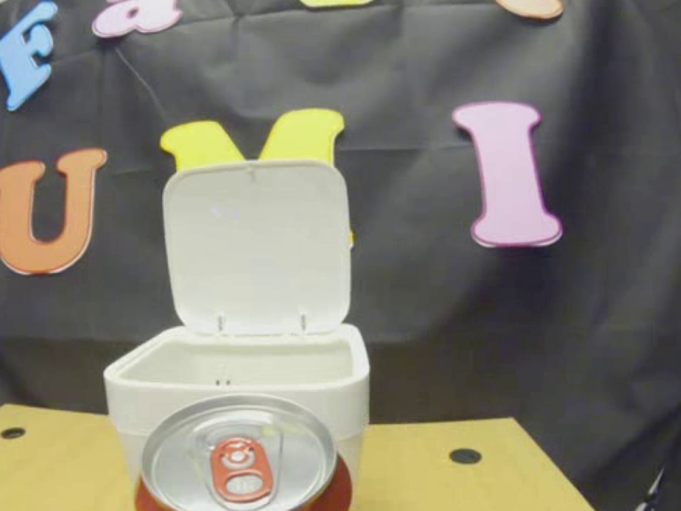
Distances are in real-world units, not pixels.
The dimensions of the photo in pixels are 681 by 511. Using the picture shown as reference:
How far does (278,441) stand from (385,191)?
0.717m

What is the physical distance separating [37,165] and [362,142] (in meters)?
0.723

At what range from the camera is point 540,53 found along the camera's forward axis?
29.19 inches

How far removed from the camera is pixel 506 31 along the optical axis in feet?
2.497

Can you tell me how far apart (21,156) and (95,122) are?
0.219 m

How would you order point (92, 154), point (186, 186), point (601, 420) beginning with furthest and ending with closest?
point (92, 154) → point (601, 420) → point (186, 186)

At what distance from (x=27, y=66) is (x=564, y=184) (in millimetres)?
1251

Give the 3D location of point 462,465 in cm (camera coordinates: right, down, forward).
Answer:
(20.8, 36.0, 61.7)

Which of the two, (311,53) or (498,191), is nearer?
(498,191)

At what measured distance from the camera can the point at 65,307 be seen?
81.2cm

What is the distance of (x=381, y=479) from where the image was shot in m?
0.588

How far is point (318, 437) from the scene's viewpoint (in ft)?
0.364

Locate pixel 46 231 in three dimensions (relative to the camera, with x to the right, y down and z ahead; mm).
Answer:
(-631, -85, 828)

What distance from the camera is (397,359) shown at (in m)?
0.782

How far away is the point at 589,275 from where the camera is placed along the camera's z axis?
74.1 cm

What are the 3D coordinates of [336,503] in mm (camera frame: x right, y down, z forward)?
(2, 74, 102)

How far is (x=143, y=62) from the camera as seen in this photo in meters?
0.840

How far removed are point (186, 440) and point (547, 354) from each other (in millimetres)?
800

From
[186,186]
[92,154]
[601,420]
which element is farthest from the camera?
[92,154]

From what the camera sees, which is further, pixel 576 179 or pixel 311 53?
pixel 311 53

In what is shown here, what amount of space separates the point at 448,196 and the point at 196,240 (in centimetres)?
47.3

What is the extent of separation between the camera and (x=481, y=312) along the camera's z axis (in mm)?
766
